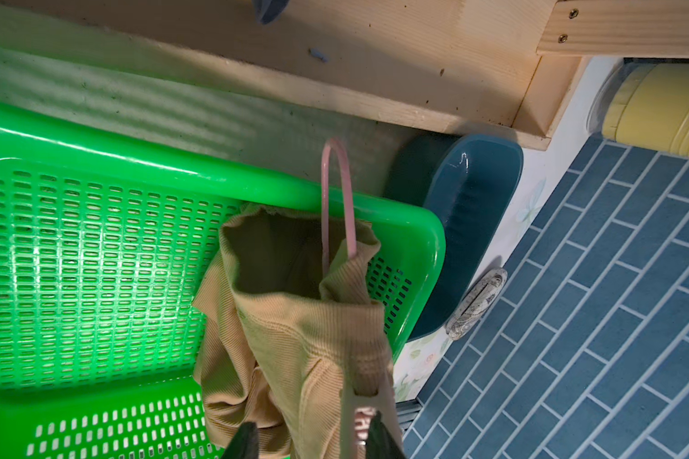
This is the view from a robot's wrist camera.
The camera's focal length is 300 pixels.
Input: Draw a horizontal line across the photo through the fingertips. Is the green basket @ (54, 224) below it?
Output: Nope.
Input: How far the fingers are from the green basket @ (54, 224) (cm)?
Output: 20.5
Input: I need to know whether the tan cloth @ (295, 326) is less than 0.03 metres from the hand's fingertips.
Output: Nope.
